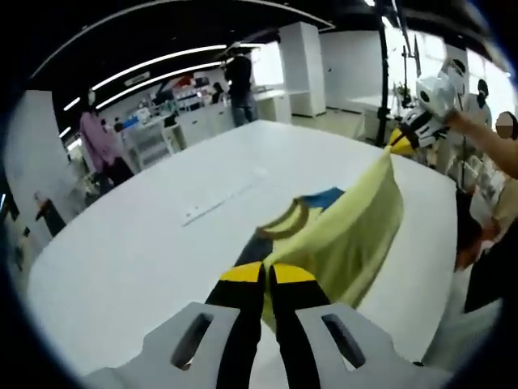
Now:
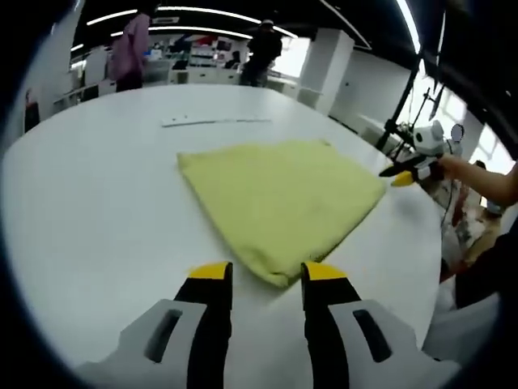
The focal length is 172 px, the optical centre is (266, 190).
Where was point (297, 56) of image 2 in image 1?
[272, 62]
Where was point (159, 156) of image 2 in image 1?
[193, 263]
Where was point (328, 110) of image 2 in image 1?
[323, 102]
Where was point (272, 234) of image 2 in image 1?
hidden
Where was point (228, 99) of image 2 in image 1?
[225, 161]
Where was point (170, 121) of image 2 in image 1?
[186, 218]
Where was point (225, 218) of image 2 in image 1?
hidden
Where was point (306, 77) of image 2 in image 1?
[289, 80]
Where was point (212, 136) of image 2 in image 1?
[225, 225]
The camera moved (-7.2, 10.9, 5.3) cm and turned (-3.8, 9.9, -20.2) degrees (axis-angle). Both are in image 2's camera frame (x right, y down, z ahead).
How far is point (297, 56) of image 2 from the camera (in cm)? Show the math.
In image 1: (272, 62)
Lens distortion: too large to triangulate
Depth by eye: about 396.4 cm
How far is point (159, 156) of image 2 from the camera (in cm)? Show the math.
In image 1: (193, 263)
Lens distortion: too large to triangulate
Depth by eye: about 22.1 cm
